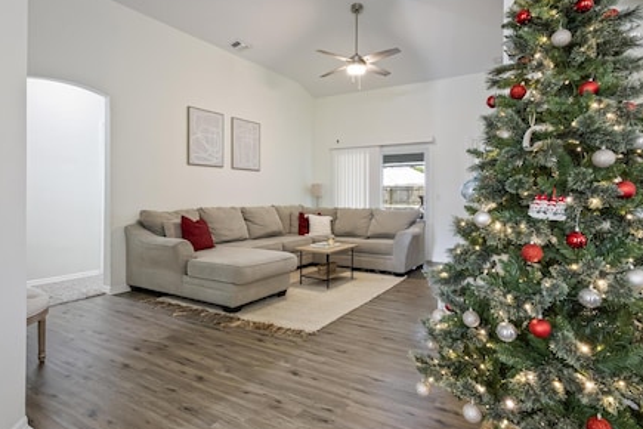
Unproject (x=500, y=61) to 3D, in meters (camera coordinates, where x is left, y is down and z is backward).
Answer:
(-0.98, -0.85, -1.92)

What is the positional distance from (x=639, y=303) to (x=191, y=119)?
4.91m

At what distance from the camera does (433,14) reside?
14.7 feet

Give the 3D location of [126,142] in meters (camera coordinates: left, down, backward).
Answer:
(2.26, -0.85, -4.11)

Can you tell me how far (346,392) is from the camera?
2.06 m

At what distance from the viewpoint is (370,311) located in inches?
138

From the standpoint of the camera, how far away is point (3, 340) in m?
1.53

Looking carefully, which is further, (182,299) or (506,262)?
(182,299)

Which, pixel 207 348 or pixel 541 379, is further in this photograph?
pixel 207 348

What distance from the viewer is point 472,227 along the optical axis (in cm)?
150

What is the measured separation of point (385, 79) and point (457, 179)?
7.15 feet

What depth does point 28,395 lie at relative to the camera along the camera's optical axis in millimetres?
2002

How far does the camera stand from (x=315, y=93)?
7146 millimetres

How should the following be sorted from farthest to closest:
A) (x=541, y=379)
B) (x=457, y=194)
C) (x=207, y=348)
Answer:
(x=457, y=194)
(x=207, y=348)
(x=541, y=379)

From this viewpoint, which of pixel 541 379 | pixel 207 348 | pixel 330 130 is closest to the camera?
pixel 541 379

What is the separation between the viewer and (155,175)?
447 centimetres

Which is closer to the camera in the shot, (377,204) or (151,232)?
(151,232)

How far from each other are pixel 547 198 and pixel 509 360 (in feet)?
1.84

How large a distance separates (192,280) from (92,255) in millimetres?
2483

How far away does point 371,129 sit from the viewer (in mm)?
6706

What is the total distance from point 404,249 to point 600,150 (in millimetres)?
3898

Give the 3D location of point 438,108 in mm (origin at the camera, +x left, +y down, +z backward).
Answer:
(-2028, -1853, -6098)

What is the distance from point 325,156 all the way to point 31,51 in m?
4.91
